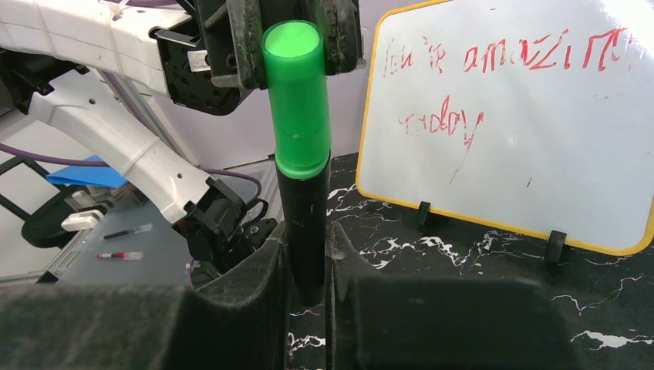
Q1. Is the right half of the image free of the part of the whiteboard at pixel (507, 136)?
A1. no

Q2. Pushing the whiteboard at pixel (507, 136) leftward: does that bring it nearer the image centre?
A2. yes

